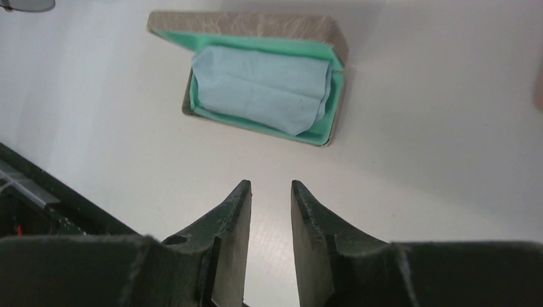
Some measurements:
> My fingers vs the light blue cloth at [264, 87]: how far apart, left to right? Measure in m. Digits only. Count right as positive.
-0.006
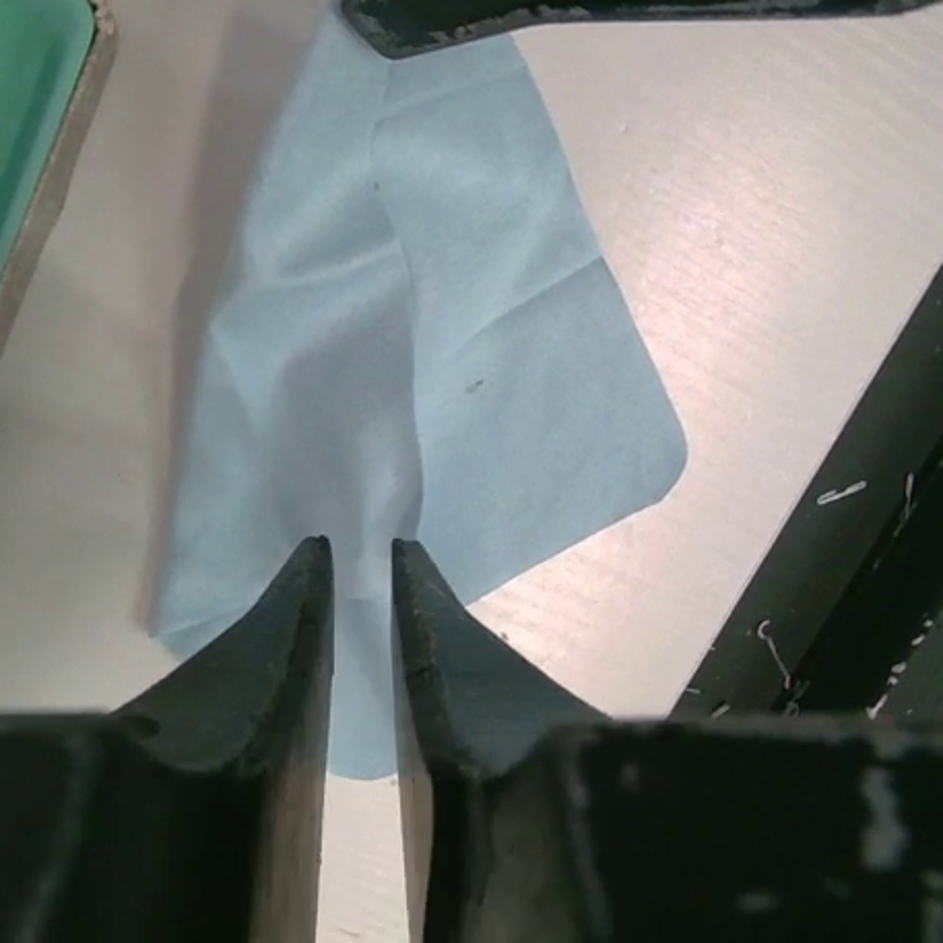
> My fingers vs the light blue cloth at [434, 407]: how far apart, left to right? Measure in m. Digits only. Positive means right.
+0.015
